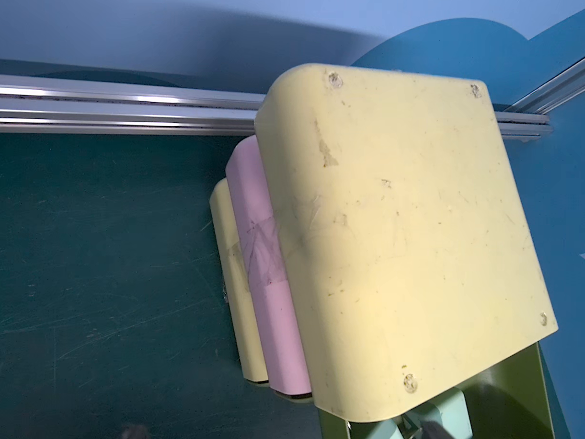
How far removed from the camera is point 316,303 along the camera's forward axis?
0.619 ft

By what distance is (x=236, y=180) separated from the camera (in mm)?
275

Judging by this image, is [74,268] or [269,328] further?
[74,268]

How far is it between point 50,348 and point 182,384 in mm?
123

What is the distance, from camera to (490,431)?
292 mm

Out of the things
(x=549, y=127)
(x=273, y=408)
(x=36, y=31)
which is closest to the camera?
(x=36, y=31)

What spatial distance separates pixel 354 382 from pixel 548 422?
214 millimetres

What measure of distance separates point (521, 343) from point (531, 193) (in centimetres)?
54.3

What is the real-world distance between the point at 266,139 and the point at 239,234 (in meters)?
0.098

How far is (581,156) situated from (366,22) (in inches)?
19.11

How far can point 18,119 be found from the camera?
282 millimetres

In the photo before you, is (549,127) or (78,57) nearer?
(78,57)

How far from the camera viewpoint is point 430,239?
20.5cm

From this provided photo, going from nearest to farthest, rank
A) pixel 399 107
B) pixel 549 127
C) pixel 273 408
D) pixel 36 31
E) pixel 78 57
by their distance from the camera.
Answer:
pixel 399 107 < pixel 36 31 < pixel 78 57 < pixel 273 408 < pixel 549 127

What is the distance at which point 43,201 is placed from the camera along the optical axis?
1.017 ft

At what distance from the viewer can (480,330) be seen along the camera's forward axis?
0.206m

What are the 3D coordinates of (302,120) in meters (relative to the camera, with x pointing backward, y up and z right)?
(-0.191, 0.054, 0.005)

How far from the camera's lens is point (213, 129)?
1.183 ft

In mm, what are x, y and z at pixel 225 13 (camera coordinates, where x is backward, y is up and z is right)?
(-301, 177, -62)

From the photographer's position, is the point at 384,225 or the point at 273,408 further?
the point at 273,408

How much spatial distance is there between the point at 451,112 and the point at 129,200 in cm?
31.5

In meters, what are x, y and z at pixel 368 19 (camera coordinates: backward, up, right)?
(-0.345, 0.196, 0.080)

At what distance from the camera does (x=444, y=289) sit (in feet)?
0.659
